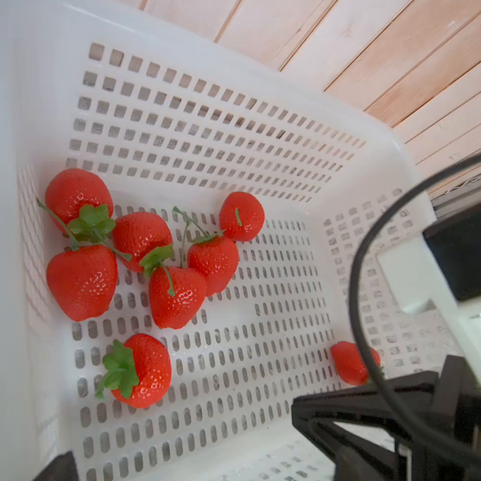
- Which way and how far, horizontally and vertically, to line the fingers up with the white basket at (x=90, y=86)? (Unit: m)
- 0.059 meters to the left and 0.093 meters up to line up with the white basket.
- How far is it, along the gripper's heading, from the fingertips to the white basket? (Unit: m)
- 0.133 meters more.
